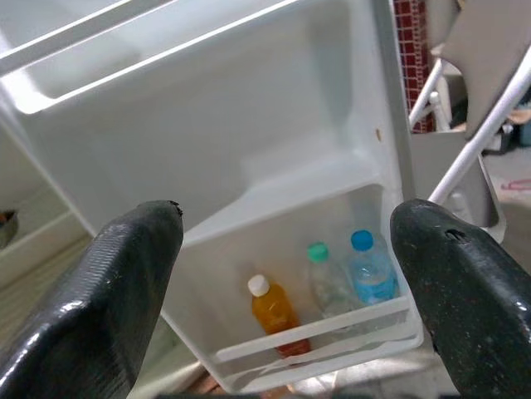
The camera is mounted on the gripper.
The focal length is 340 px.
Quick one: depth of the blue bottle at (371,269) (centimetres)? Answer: The distance from the camera to the blue bottle at (371,269) is 51.2 centimetres.
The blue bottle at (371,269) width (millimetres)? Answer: The blue bottle at (371,269) measures 64 millimetres across.
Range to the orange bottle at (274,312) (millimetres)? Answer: Relative to the camera, the orange bottle at (274,312) sits at a depth of 550 millimetres.
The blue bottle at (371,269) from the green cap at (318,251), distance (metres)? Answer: Straight-line distance, the blue bottle at (371,269) to the green cap at (318,251): 0.085 metres.
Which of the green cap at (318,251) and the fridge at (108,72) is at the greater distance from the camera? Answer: Between the fridge at (108,72) and the green cap at (318,251), the one that lies farther from the camera is the green cap.
